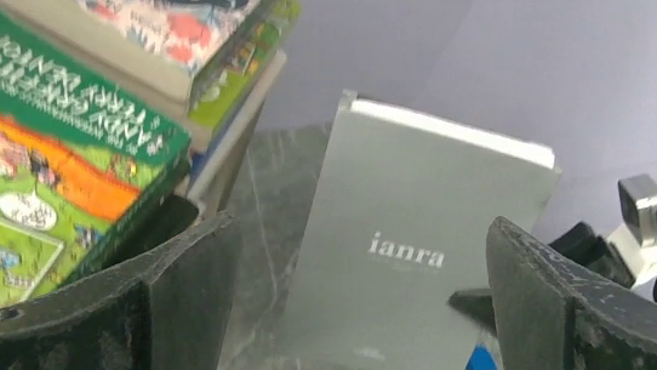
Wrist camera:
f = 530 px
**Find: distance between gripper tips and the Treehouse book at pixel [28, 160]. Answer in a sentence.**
Distance is 18.8 cm.

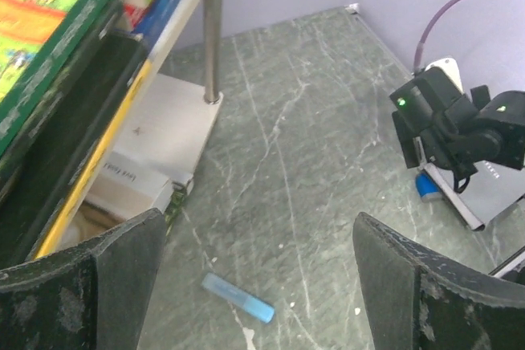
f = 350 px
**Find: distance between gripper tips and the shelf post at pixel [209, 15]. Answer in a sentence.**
Distance is 40.1 cm.

